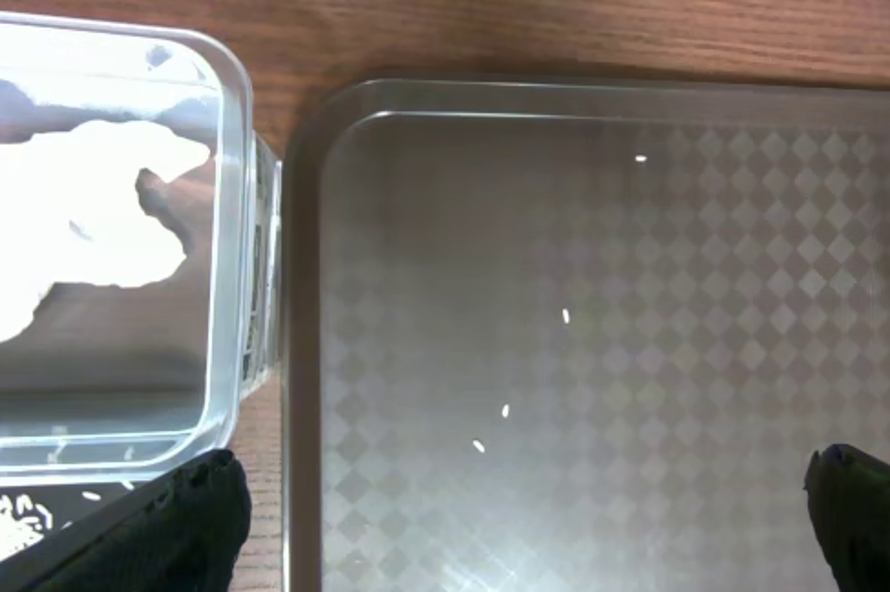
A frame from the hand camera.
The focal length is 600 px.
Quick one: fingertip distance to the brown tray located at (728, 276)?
I estimate 23.2 centimeters.

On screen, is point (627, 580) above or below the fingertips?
Point (627, 580) appears below the fingertips in the image.

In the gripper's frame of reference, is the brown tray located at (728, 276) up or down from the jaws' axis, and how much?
It's 6.3 centimeters down in the gripper's frame.

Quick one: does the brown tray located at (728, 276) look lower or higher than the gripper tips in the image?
In the image, the brown tray located at (728, 276) appears higher than the gripper tips.

